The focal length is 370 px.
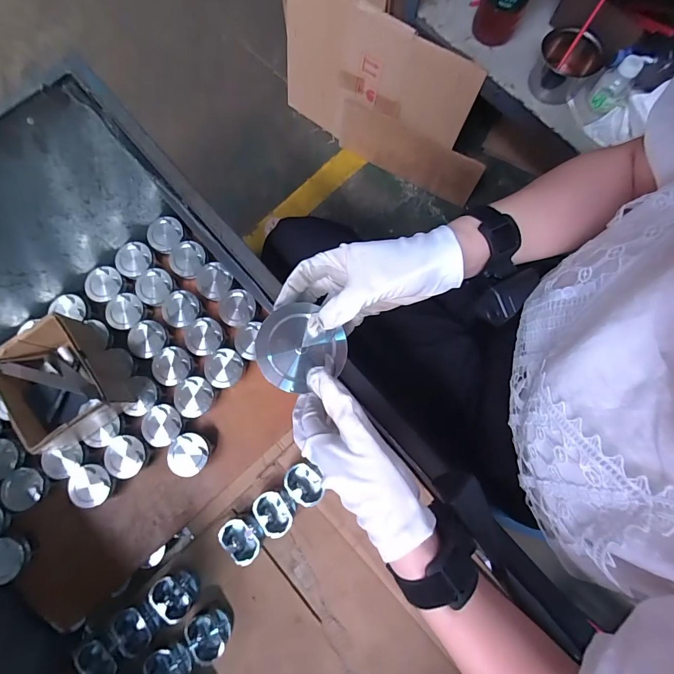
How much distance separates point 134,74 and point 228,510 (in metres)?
1.711

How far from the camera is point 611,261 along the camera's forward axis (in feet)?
0.918

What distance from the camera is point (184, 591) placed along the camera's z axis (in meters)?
0.681

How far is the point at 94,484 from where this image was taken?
2.258ft

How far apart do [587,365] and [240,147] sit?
1257 millimetres

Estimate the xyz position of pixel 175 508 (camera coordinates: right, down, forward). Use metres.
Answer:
(-0.313, 0.333, 0.723)

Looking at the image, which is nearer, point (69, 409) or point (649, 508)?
point (649, 508)

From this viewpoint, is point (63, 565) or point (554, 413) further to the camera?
point (63, 565)

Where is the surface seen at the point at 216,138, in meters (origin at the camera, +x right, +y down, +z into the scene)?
(-0.395, -0.646, 1.217)

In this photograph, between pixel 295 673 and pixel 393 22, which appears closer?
pixel 295 673

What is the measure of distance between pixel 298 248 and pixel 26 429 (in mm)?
563

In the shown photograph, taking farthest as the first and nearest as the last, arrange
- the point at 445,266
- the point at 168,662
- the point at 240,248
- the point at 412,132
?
the point at 412,132 > the point at 168,662 > the point at 240,248 > the point at 445,266

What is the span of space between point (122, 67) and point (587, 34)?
163.4cm

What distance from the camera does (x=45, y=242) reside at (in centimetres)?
64.7

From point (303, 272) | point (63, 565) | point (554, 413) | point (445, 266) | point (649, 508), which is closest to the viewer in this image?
point (649, 508)

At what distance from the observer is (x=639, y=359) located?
0.230m

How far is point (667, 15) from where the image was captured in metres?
0.724

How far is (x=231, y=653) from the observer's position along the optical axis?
2.197 feet

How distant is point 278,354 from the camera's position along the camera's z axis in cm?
31.0

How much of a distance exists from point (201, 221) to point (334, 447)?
12.54 inches

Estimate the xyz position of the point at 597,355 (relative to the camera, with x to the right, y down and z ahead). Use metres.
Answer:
(0.171, 0.012, 0.245)

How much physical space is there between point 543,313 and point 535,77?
0.797 m

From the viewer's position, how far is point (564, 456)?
10.15 inches
